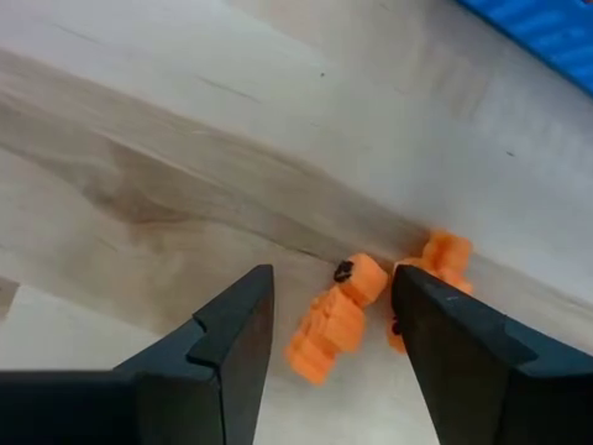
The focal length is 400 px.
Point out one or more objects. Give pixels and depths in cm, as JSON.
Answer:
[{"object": "orange trinket", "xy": [334, 324], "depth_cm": 10.2}]

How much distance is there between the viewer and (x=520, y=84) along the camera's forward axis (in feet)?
0.374

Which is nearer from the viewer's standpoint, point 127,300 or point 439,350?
point 439,350

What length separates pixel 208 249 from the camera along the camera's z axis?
0.111m

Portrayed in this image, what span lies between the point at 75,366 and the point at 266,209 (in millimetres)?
67

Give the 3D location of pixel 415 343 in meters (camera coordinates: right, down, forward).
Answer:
(0.028, 0.028, 0.094)

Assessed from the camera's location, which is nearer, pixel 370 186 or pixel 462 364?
pixel 462 364

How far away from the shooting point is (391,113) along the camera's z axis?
0.112 metres

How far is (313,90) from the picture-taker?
0.109 m

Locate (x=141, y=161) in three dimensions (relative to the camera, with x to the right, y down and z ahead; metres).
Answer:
(-0.041, -0.016, 0.107)

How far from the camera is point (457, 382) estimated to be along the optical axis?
0.247ft

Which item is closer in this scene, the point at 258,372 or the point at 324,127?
the point at 258,372

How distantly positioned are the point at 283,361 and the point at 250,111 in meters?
0.071

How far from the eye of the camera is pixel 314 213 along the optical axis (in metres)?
0.112

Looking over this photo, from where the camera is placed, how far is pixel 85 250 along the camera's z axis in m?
0.108

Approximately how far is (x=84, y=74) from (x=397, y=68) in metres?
0.083

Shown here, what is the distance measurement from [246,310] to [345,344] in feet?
0.119

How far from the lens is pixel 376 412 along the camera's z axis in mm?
120
